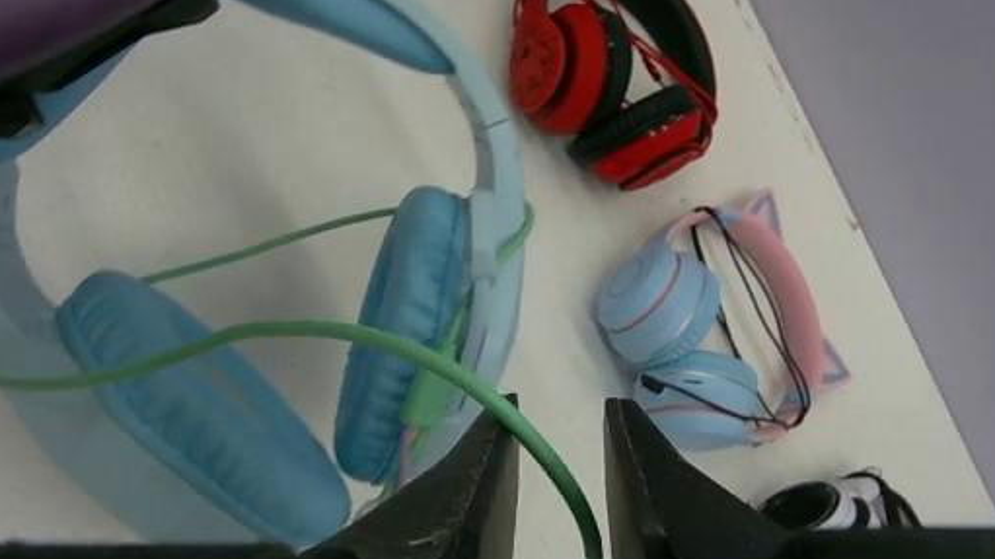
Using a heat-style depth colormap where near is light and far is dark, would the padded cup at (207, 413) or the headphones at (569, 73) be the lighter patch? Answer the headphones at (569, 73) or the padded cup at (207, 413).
the padded cup
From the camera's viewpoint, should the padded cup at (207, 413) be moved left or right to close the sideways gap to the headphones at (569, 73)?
right
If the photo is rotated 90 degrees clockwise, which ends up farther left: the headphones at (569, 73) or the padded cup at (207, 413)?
the padded cup
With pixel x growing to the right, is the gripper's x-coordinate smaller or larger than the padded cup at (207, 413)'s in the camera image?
larger
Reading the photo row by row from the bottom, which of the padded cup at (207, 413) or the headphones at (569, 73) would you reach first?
the padded cup
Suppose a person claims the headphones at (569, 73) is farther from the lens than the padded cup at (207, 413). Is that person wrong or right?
right
